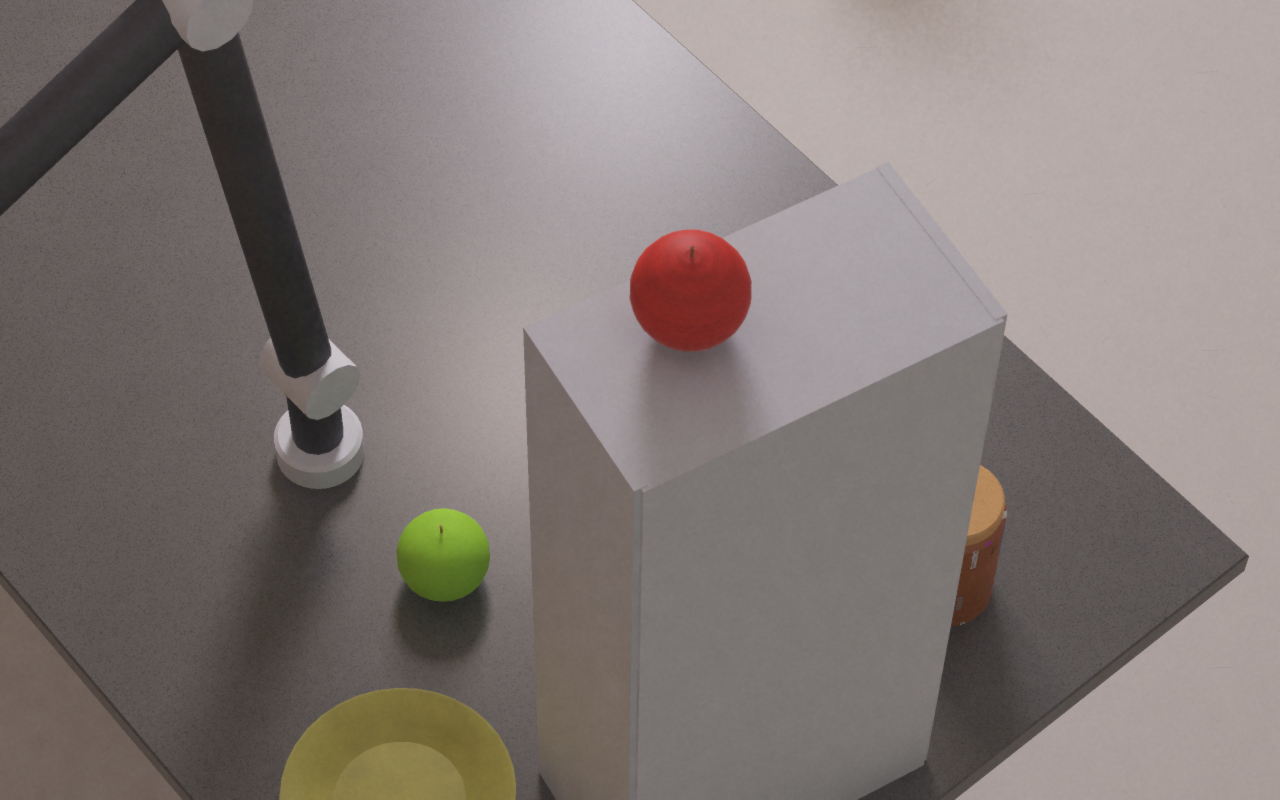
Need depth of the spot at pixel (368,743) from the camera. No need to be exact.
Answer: 2.7 m
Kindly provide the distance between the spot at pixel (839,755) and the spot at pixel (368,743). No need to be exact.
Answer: 0.4 m
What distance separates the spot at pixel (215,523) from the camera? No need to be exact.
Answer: 2.8 m
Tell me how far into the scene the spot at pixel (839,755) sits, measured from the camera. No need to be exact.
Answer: 2.6 m
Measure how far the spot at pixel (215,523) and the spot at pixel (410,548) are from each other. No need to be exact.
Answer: 0.2 m
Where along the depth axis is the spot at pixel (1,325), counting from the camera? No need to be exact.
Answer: 3.0 m
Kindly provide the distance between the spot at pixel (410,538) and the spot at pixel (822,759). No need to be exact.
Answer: 0.4 m
